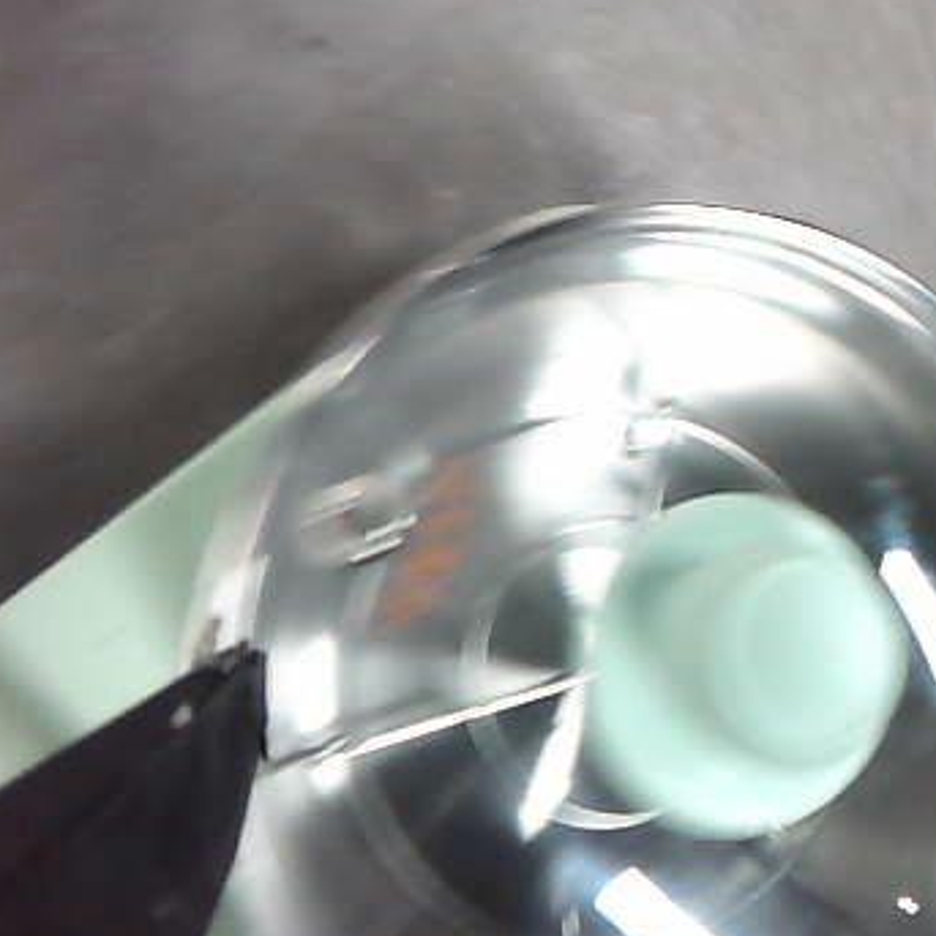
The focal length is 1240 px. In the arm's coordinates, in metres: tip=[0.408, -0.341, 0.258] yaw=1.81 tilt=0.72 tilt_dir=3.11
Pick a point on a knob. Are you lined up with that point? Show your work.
Knob: at (743, 661)
Spot straight below the gripper: (460, 761)
Gap right in the picture: about 0.021 m
Gap up in the picture: about 0.006 m
Picture right, in the arm's axes = (cos(yaw), sin(yaw)) = (cos(1.81), sin(1.81)) = (-0.237, 0.972)
Picture up, in the arm's axes = (-sin(yaw), cos(yaw)) = (-0.972, -0.237)
Move = gap right * picture right + gap up * picture up = 0.021 * (-0.237, 0.972) + 0.006 * (-0.972, -0.237) = (-0.011, 0.019) m
Goal = tip + move = (0.408, -0.341) + (-0.011, 0.019) = (0.397, -0.322) m
Length of the move = sqrt((-0.011)^2 + 0.019^2) = 0.022 m
Lined up (within 0.02 m)? 0.022 >= 0.02, so no
